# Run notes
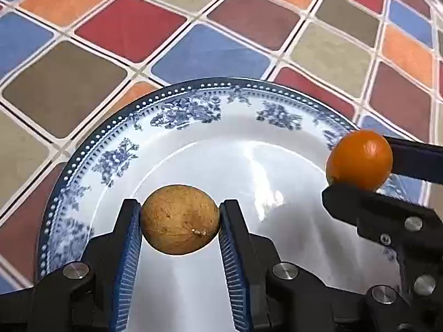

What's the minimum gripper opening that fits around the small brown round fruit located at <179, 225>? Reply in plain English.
It's about 26 mm across.
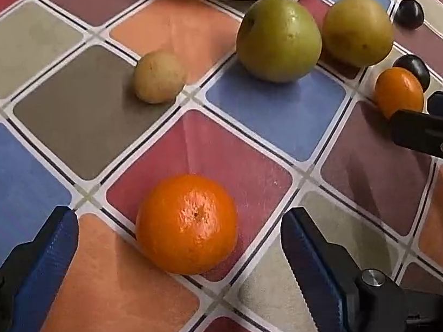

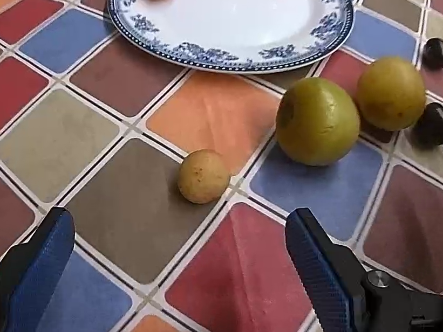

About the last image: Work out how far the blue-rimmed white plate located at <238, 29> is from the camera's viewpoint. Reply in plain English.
That's 252 mm.
